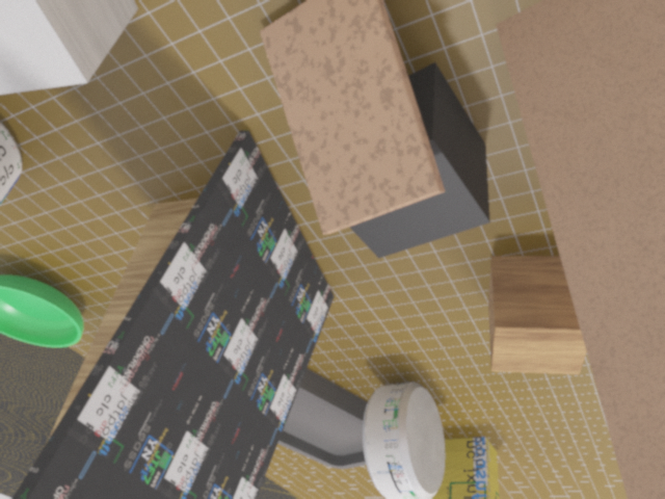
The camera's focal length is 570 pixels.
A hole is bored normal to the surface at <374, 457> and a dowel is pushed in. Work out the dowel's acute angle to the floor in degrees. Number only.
37
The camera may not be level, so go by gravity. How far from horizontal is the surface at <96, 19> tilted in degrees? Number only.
90
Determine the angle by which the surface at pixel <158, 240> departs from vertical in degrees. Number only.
0
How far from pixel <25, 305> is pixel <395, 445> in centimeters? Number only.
29.5
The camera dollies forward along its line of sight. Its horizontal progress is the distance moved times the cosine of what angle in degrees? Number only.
39
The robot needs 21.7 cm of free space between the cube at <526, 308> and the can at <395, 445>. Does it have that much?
no
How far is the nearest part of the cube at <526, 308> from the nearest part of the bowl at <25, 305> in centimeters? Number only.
28.6
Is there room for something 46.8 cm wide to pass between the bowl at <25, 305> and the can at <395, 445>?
no
